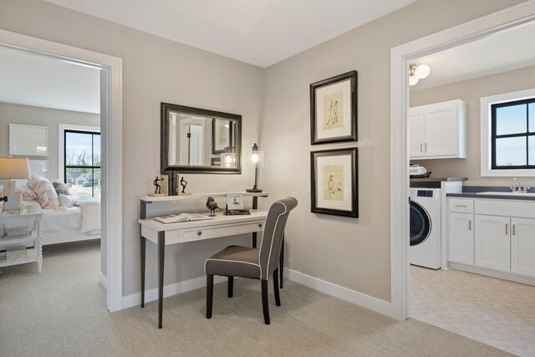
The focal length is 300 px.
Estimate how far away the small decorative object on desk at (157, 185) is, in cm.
271.3
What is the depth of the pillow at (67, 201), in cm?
459.4
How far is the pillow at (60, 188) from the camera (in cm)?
507.4
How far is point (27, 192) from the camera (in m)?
4.410
